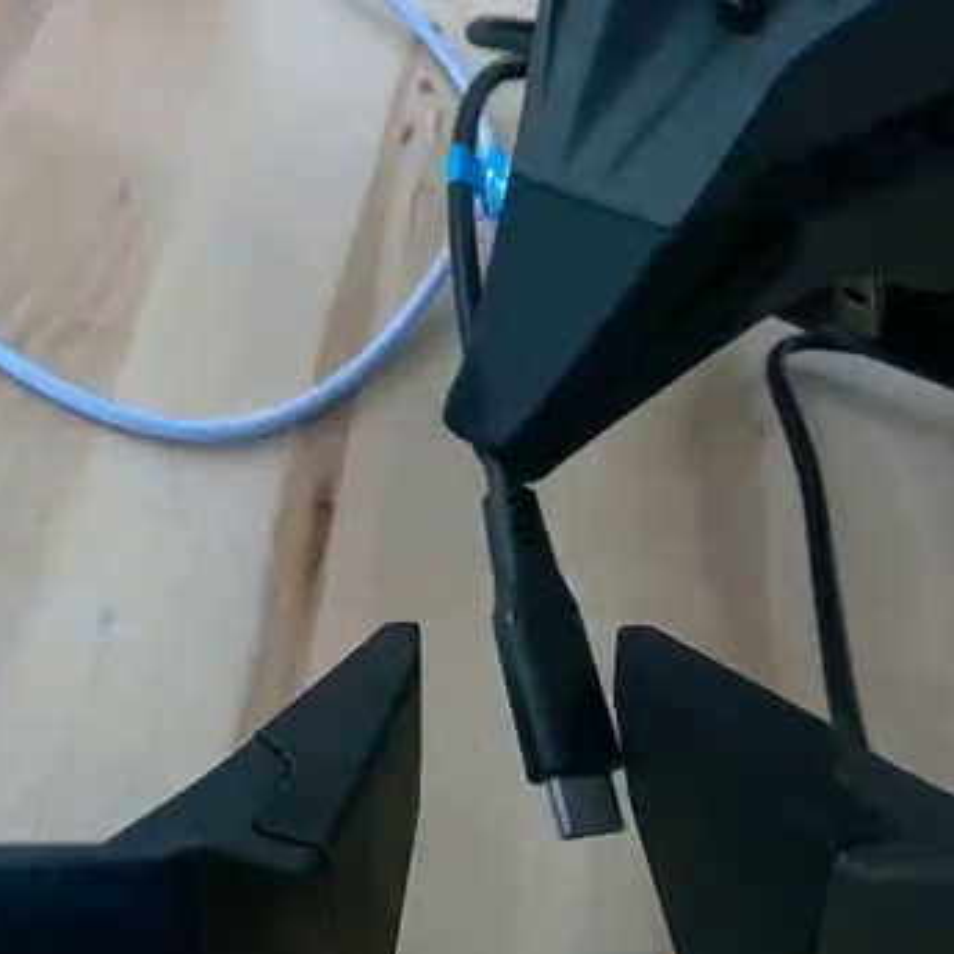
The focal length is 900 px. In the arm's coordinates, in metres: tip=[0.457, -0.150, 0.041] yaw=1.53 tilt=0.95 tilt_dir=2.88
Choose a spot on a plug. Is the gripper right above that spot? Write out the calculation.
Plug: at (582, 803)
Going straight down, the gripper lands at: (517, 662)
Error right in the image: about 0.005 m
Error up in the image: about -0.018 m
Image right, in the arm's axes = (cos(yaw), sin(yaw)) = (cos(1.53), sin(1.53)) = (0.041, 0.999)
Image up, in the arm's axes = (-sin(yaw), cos(yaw)) = (-0.999, 0.041)
Move = error right * image right + error up * image up = 0.005 * (0.041, 0.999) + (-0.018) * (-0.999, 0.041) = (0.018, 0.004) m
New position = tip + move = (0.457, -0.150) + (0.018, 0.004) = (0.475, -0.146) m
Distance to move = sqrt(0.018^2 + 0.004^2) = 0.018 m
Lined up (within 0.02 m)? 0.018 < 0.02, so yes
